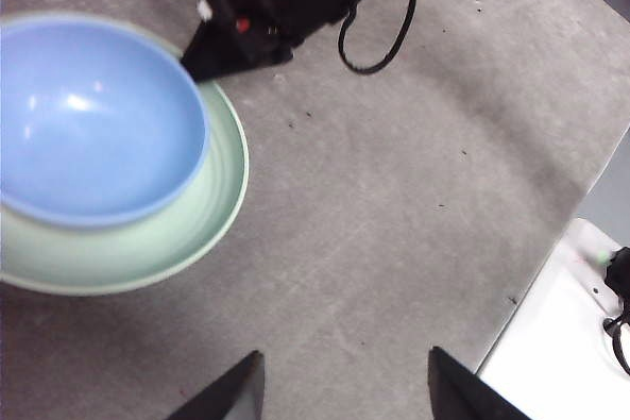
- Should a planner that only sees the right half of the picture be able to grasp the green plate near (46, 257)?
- no
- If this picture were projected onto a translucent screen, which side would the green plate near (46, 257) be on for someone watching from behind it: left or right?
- right
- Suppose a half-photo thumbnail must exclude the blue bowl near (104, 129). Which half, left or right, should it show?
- right
